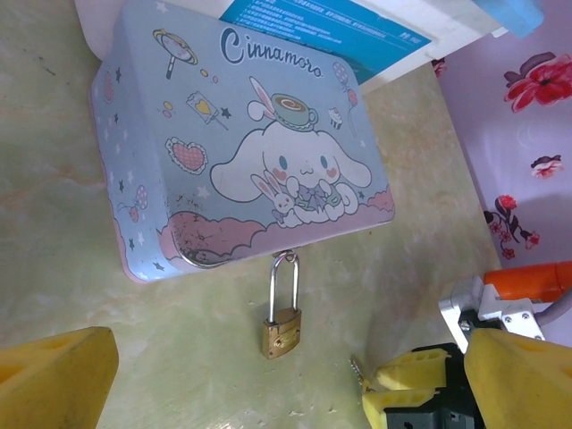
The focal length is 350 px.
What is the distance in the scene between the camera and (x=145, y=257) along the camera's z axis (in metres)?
0.169

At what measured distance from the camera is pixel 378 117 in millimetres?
441

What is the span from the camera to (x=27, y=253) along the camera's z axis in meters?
0.168

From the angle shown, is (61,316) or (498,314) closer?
(61,316)

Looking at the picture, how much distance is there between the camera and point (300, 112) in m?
0.215

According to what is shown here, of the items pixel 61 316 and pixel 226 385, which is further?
pixel 226 385

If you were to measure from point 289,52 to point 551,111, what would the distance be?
56.7 cm

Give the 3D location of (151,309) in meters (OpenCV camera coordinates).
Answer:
(-0.076, 0.054, 0.198)

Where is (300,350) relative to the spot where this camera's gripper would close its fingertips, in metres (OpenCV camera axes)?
(0.010, 0.072, 0.165)

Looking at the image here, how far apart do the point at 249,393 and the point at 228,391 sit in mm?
16

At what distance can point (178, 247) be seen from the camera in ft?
0.460

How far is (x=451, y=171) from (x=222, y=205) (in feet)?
1.623

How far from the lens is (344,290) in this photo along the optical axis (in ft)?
1.018

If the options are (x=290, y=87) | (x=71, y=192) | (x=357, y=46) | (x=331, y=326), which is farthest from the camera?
(x=331, y=326)

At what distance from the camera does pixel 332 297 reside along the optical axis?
0.979 ft

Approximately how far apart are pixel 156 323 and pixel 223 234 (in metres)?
0.082

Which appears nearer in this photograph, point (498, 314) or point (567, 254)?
point (498, 314)

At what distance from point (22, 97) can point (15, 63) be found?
0.020m

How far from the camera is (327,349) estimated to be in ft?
0.913

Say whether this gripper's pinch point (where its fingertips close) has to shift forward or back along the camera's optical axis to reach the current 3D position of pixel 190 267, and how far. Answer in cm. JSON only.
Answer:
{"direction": "forward", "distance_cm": 5.0}

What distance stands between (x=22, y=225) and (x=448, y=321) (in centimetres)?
24.7

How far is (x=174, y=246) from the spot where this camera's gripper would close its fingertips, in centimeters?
6.7

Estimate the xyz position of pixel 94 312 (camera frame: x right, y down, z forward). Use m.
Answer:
(-0.099, 0.051, 0.179)

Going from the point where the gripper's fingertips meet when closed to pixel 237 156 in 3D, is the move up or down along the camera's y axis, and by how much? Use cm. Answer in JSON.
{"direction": "up", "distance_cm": 5.8}

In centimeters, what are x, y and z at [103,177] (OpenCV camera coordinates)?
(-10.5, -2.1, 20.0)

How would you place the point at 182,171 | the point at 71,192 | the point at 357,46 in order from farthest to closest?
the point at 357,46, the point at 71,192, the point at 182,171

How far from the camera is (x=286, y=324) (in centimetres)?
23.1
